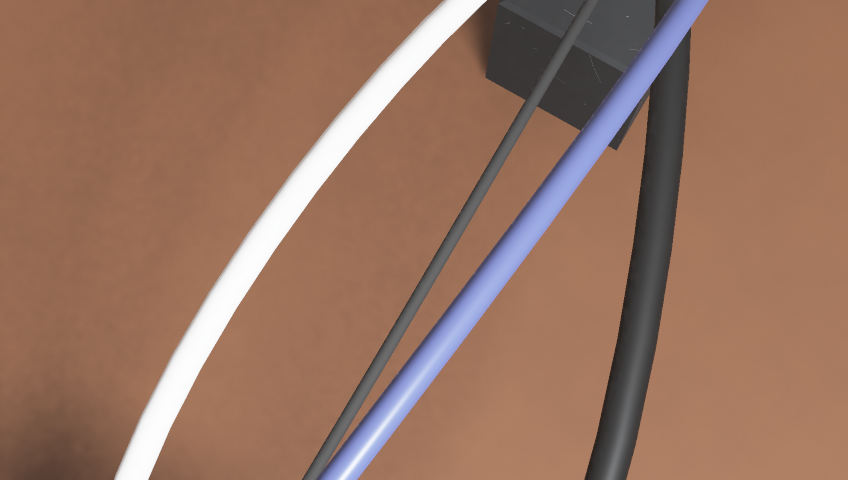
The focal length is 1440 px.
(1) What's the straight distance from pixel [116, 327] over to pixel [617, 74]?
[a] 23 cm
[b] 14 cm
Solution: [a] 23 cm
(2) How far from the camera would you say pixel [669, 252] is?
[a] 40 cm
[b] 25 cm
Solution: [a] 40 cm
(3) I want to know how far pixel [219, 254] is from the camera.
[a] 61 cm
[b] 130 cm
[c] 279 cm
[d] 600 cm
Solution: [a] 61 cm
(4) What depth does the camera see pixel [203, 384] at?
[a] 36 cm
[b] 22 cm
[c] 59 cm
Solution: [c] 59 cm
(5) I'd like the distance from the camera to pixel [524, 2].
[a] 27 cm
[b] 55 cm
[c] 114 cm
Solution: [b] 55 cm
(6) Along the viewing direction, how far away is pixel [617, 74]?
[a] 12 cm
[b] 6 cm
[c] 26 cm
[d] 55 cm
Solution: [d] 55 cm
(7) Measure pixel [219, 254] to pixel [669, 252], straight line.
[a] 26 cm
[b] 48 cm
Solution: [a] 26 cm
